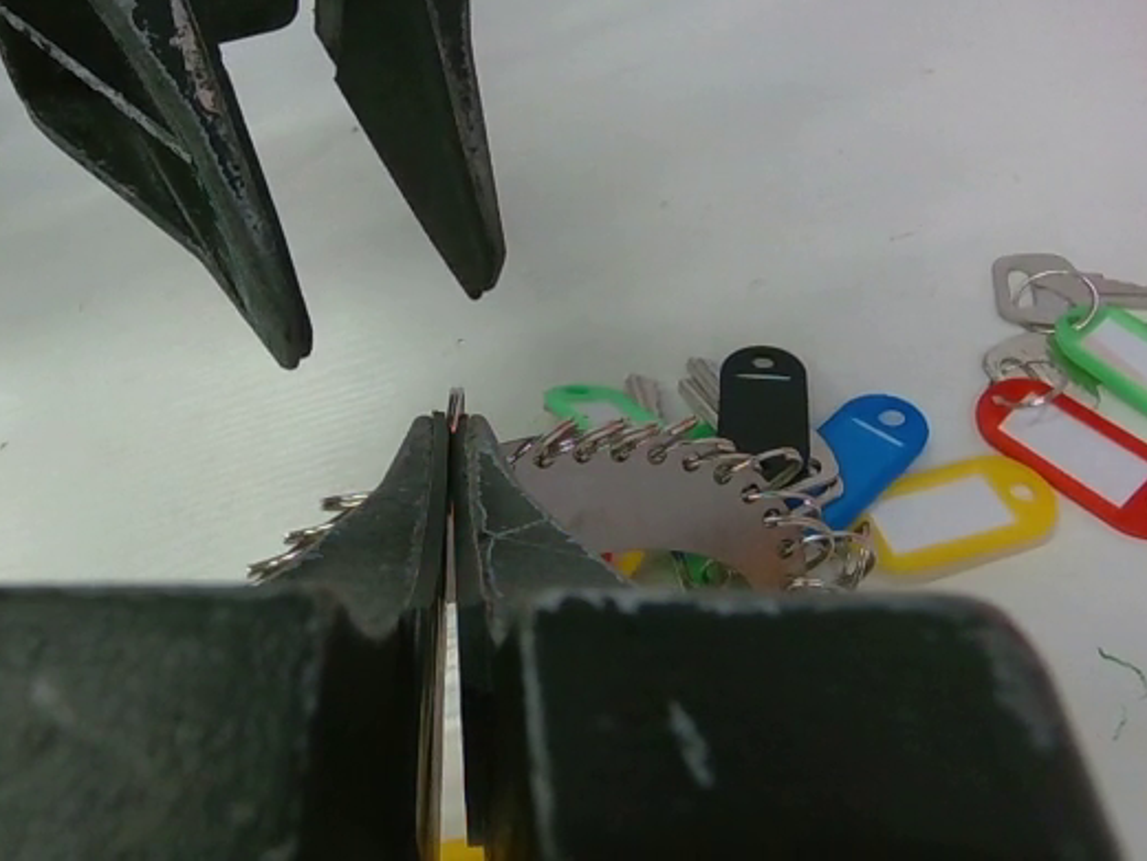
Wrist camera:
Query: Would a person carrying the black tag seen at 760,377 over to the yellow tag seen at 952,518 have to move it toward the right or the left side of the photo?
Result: Right
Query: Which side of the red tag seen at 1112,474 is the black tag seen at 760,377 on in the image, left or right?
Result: Left
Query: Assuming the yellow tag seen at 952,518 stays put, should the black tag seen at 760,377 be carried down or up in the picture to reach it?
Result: Down
